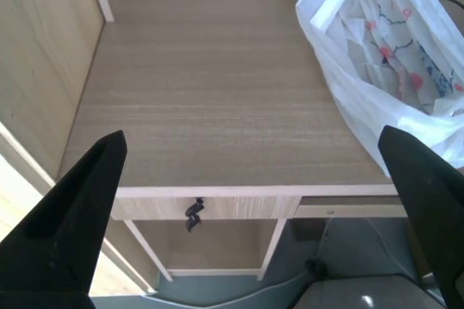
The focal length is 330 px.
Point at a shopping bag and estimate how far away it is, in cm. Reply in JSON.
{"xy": [402, 57], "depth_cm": 49.6}
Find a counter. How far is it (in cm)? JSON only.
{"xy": [199, 98], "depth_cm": 47.7}
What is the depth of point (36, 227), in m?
0.082
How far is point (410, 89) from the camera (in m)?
0.473
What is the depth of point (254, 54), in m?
0.528
